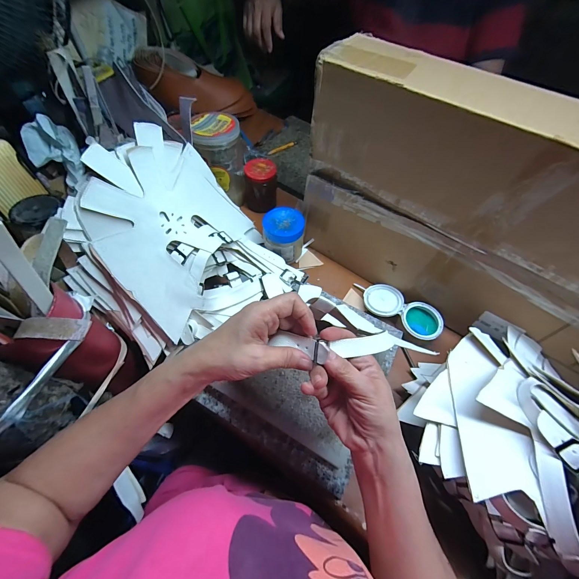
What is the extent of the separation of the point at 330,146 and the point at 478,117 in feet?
0.619

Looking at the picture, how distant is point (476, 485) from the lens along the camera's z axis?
270mm

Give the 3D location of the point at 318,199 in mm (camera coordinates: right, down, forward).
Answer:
(50, -156, 483)

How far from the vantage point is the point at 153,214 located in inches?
15.85

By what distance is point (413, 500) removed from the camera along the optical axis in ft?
0.822

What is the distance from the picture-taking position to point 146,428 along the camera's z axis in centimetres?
25.5

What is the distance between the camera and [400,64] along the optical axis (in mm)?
325

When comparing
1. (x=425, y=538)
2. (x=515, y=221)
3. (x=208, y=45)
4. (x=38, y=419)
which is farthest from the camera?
(x=208, y=45)

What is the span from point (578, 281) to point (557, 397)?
0.145 metres

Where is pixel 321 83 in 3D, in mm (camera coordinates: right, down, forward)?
(40, -258, 349)

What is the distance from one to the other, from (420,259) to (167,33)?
0.963m

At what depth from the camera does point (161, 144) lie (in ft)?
1.331

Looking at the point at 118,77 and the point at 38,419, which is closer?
the point at 38,419

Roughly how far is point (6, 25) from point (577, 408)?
1.039 meters

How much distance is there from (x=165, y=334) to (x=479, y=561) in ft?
1.629

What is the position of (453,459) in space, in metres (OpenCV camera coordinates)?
(0.178, 0.185, 0.302)

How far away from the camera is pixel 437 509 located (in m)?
0.369

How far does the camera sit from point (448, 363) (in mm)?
385

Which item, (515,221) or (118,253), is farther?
(118,253)

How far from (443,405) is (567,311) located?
0.722ft

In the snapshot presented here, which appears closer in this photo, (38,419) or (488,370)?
(38,419)

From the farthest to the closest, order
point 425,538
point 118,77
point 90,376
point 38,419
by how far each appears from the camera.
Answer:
point 118,77 > point 90,376 > point 38,419 > point 425,538

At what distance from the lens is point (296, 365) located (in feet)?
0.852
